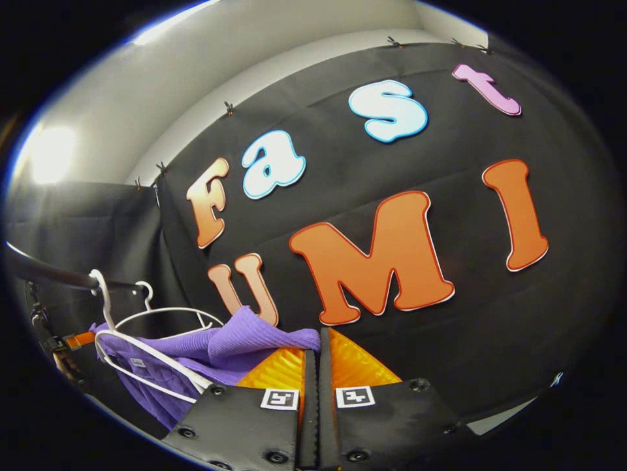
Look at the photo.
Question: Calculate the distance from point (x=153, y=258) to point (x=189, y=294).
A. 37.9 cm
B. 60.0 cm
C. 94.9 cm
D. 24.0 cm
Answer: D. 24.0 cm

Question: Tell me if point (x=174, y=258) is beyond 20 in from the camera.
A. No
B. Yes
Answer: B. Yes

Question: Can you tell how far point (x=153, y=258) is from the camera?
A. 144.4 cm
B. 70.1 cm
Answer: B. 70.1 cm

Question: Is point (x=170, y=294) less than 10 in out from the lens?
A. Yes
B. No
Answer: B. No

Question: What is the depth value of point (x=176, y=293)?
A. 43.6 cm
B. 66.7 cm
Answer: B. 66.7 cm

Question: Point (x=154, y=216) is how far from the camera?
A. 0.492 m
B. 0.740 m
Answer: B. 0.740 m

